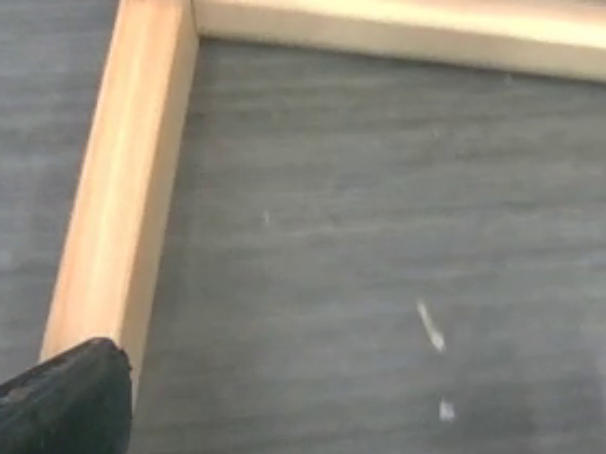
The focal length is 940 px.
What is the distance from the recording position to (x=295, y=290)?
0.190 metres

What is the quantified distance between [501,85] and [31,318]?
112mm

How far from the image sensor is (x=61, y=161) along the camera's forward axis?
0.659 feet

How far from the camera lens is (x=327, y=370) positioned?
0.183 meters

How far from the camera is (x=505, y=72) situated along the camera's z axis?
213mm

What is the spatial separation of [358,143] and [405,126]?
1.2 centimetres

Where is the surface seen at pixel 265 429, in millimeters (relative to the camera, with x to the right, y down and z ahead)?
(-7, 38, 178)

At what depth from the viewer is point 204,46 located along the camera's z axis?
214 millimetres

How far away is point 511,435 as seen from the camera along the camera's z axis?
17.7 centimetres

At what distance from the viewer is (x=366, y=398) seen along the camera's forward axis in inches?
7.10

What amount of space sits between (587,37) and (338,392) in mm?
91

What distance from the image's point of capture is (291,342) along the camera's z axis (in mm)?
185

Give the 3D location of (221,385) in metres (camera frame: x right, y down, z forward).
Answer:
(-0.015, 0.030, 0.182)

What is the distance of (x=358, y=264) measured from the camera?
192 mm

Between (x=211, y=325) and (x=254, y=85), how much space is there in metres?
0.056

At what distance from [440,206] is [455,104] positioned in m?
0.026

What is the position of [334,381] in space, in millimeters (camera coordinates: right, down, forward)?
(7, 30, 182)

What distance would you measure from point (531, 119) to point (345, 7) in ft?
0.161
